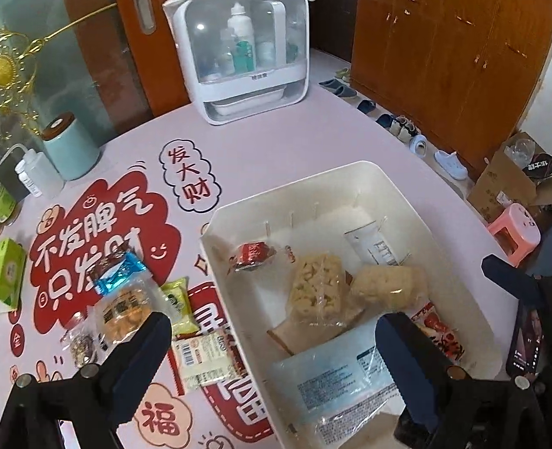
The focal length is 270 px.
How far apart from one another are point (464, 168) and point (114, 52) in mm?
1872

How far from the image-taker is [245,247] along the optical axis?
32.7 cm

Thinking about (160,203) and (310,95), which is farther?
(310,95)

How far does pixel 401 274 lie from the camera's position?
0.28 meters

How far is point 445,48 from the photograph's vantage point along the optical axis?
1.13m

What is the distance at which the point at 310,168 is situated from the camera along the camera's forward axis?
45.8 cm

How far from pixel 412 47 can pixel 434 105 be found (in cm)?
43.3

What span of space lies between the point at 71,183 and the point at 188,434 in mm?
565

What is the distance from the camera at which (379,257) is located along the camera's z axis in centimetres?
34.2

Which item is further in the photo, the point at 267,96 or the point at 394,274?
the point at 267,96

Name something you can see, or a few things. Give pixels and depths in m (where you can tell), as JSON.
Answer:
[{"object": "cream plastic bin", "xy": [410, 235], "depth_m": 0.309}, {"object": "green pack", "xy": [179, 303], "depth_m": 0.310}, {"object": "green tissue box", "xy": [4, 274]}, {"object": "pale blue bag", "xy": [342, 387], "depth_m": 0.222}, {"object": "blue-ended cookie pack", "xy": [120, 273], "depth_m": 0.320}, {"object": "red candy", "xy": [253, 255], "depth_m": 0.315}]

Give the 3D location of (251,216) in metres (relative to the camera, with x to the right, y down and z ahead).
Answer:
(-0.031, -0.010, 0.329)

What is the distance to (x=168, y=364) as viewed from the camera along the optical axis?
279mm

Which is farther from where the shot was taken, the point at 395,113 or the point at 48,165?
the point at 395,113

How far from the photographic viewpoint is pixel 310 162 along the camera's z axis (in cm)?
46.6

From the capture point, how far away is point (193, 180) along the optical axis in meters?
0.45

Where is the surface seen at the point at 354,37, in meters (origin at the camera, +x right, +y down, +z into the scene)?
(0.637, -1.518, 1.703)

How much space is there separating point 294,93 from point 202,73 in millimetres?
221
